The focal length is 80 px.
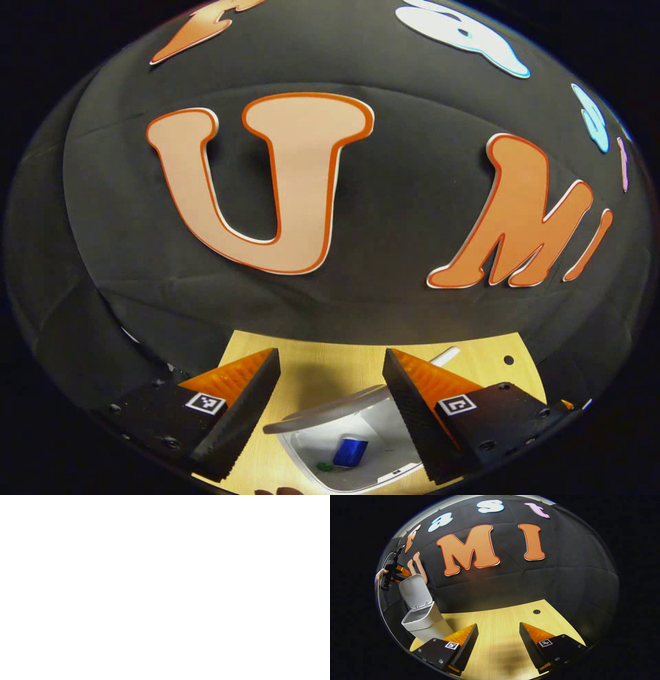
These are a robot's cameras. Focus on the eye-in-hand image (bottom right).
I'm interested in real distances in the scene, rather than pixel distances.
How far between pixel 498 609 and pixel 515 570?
36.9 centimetres

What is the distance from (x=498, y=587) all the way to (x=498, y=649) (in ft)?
1.433

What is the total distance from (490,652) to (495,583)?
468mm

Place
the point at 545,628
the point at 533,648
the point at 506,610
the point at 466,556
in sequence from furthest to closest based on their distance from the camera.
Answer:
the point at 506,610, the point at 466,556, the point at 545,628, the point at 533,648

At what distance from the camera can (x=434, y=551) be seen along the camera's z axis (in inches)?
15.47

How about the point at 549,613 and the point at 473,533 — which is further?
the point at 549,613

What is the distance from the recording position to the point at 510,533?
38.7cm

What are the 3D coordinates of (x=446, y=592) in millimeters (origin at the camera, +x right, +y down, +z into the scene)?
(-375, 18, 565)

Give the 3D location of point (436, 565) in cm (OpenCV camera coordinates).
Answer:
(-40.3, -19.7, 44.9)

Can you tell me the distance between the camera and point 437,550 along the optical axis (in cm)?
39.2

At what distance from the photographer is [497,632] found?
425 mm

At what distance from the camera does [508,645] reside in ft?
1.043

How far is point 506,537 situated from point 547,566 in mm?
364

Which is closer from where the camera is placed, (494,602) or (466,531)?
(466,531)

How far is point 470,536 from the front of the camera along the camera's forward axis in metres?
0.384

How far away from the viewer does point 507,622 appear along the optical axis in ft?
1.620

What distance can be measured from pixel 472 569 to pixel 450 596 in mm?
307

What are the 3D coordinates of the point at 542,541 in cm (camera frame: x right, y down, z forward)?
(32.3, -38.2, 39.7)

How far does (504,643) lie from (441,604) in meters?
0.626

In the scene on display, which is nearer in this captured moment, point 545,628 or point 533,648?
point 533,648

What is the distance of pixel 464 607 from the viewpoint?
0.648 m

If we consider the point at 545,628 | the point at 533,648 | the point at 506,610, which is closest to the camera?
the point at 533,648

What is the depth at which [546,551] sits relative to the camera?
43.5 cm
